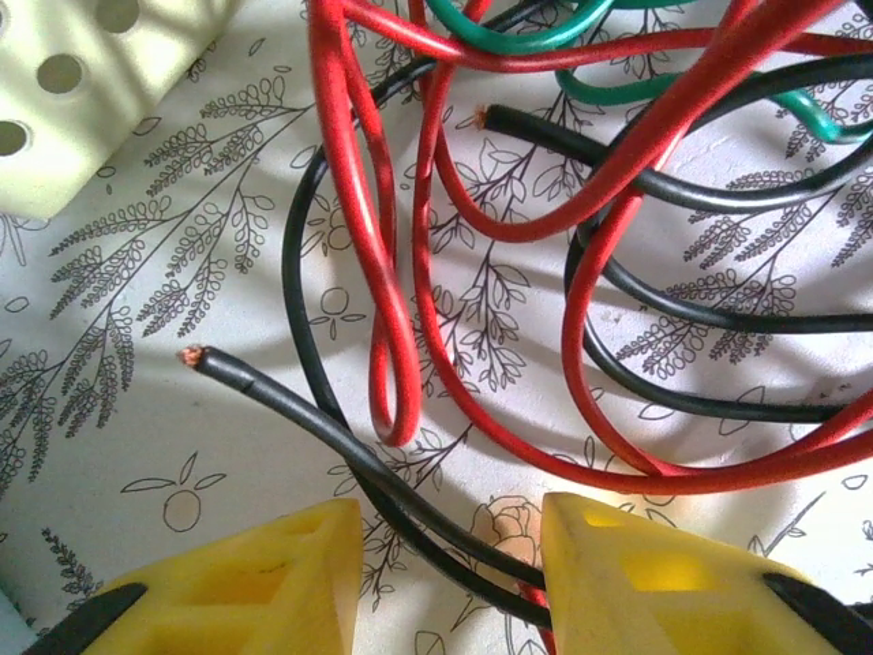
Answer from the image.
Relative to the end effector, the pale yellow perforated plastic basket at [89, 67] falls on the left.
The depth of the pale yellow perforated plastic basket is 9.3 cm.
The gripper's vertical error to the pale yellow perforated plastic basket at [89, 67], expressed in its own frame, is 7.3 cm up.
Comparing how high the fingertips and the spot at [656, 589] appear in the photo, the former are higher.
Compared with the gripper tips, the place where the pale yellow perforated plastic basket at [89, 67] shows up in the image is higher.
